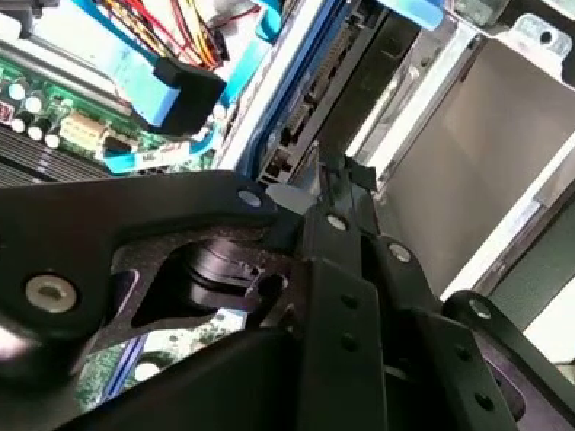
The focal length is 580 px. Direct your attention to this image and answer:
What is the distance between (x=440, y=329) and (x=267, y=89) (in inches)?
3.95

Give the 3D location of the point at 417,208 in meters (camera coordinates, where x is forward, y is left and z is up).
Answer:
(0.289, -0.065, 0.003)

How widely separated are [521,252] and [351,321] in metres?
0.101

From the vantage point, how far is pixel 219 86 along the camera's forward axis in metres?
0.120

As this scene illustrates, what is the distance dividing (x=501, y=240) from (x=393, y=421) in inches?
4.14

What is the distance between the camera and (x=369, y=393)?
0.074 meters

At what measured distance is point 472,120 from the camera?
0.270 m

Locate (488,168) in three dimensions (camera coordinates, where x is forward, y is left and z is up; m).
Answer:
(0.235, -0.083, 0.019)

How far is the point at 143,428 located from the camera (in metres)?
0.064

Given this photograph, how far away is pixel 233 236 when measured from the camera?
10.8 cm

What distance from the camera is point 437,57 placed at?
0.160 m

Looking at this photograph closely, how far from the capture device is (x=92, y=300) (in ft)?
0.237

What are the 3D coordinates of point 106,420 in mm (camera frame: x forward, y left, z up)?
(63, 20, -23)

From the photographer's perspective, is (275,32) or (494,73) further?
(494,73)

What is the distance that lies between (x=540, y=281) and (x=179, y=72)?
125 mm

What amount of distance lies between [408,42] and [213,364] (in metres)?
0.115

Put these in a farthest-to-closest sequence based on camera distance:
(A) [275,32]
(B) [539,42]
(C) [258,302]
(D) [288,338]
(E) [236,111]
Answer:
(E) [236,111] > (A) [275,32] > (B) [539,42] > (C) [258,302] > (D) [288,338]

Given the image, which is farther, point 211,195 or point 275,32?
point 275,32

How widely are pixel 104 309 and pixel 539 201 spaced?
0.444 ft

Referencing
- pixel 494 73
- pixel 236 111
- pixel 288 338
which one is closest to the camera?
pixel 288 338

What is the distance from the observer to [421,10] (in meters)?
0.146

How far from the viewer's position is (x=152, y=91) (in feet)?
0.356

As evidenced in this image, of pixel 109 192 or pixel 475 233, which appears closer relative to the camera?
pixel 109 192
